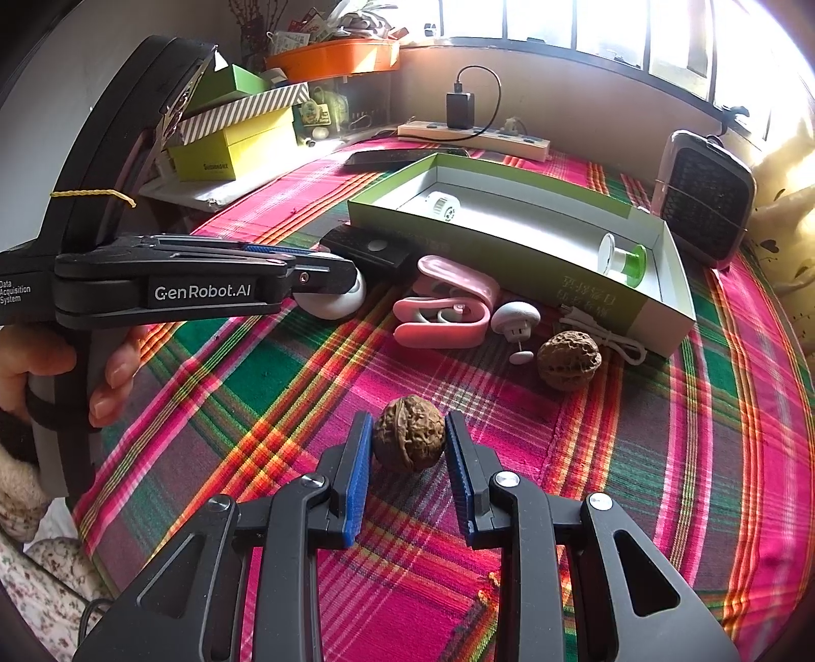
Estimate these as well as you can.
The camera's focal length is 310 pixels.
**Could you tell me whether the pink clip seen at (462, 318) would fit into a gap 2 cm wide?
A) No
B) Yes**
A

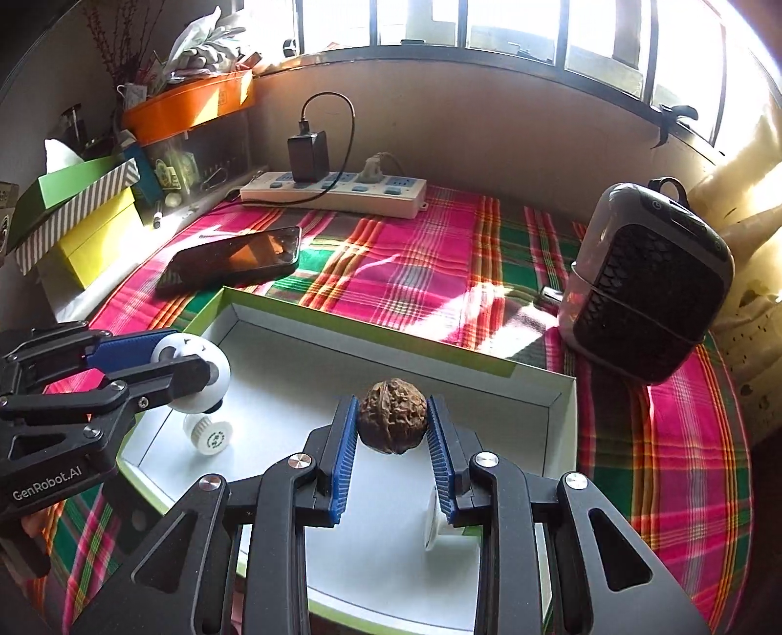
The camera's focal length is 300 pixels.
**Could you tell me whether the wrinkled brown walnut seen at (392, 413) would fit into a gap 5.4 cm wide?
A) Yes
B) No**
A

